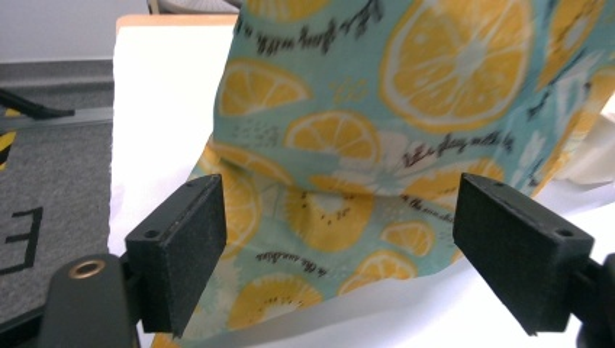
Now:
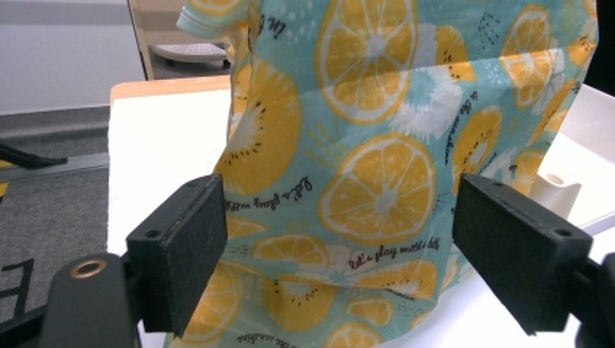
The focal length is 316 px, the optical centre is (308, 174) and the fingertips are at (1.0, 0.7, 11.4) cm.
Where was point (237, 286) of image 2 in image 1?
[256, 201]
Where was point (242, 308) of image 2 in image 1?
[262, 224]
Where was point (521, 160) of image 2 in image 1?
[595, 80]
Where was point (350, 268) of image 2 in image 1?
[403, 166]
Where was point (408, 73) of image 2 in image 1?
out of view
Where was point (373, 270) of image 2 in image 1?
[432, 169]
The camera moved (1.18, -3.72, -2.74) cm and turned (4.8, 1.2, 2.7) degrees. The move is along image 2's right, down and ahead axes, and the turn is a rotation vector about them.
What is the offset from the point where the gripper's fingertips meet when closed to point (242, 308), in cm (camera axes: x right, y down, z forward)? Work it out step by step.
Same point in image 1: (262, 224)
Lens distortion: small
With the camera's turn undone = (262, 224) rotated by (-4.8, -1.2, -2.7) degrees = (257, 254)
Shift in y = 254 - 308 = -54 px
Pixels from centre = 254 - 174 = 80 px
Depth = (focal length * move down - pixels from centre * move ahead) / shift = (316 * (-3.72) - 80 * (-2.74)) / (-54) = (-1175.52 - (-219.2)) / (-54) = -956.32 / (-54) = 17.7 cm
Right of the camera = (x - centre x) * depth / focal length = (242 - 308) * 17.7 / 316 = -3.7 cm
Down from the camera = (y - centre y) * depth / focal length = (308 - 174) * 17.7 / 316 = 7.5 cm
From the fingertips = (right, down, depth) - fingertips = (-3.7, 7.5, 17.7) - (1.0, 0.7, 11.4) = (-4.7, 6.8, 6.3) cm
Would the fingertips close on that exact spot? no
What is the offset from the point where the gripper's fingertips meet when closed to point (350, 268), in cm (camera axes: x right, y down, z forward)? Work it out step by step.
Same point in image 1: (403, 166)
Lens distortion: small
With the camera's turn undone = (403, 166) rotated by (-4.8, -1.2, -2.7) degrees = (396, 188)
Shift in y = 188 - 268 = -80 px
Pixels from centre = 188 - 174 = 14 px
Depth = (focal length * move down - pixels from centre * move ahead) / shift = (316 * (-3.72) - 14 * (-2.74)) / (-80) = (-1175.52 - (-38.36)) / (-80) = -1137.16 / (-80) = 14.2 cm
Right of the camera = (x - centre x) * depth / focal length = (350 - 308) * 14.2 / 316 = 1.9 cm
Down from the camera = (y - centre y) * depth / focal length = (268 - 174) * 14.2 / 316 = 4.2 cm
From the fingertips = (right, down, depth) - fingertips = (1.9, 4.2, 14.2) - (1.0, 0.7, 11.4) = (0.9, 3.5, 2.8) cm
Would the fingertips close on that exact spot? no
